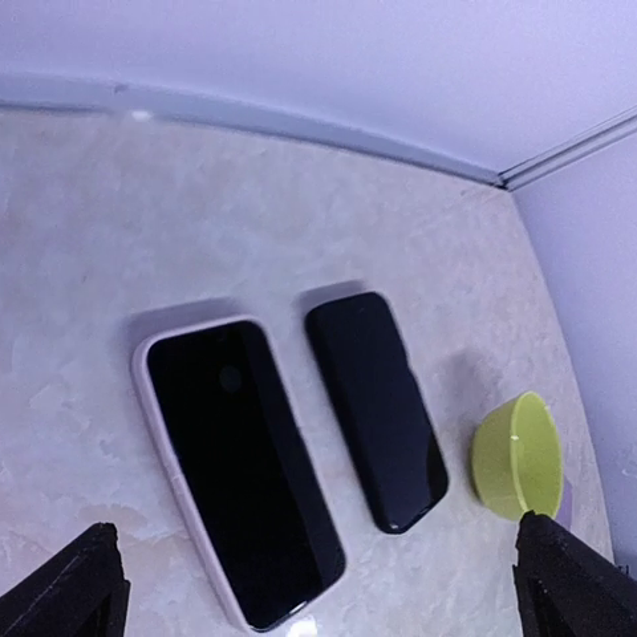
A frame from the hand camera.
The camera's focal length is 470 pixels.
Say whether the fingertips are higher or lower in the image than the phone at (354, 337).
lower

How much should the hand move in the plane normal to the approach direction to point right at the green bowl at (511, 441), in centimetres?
14.4 centimetres to the right; 13.1 centimetres down

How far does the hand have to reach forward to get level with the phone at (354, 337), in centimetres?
19.2 centimetres

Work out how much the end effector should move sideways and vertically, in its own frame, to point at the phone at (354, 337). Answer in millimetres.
25 millimetres to the right; 50 millimetres down

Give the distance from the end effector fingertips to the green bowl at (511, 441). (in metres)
0.265 metres

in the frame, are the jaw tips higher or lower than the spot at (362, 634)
higher

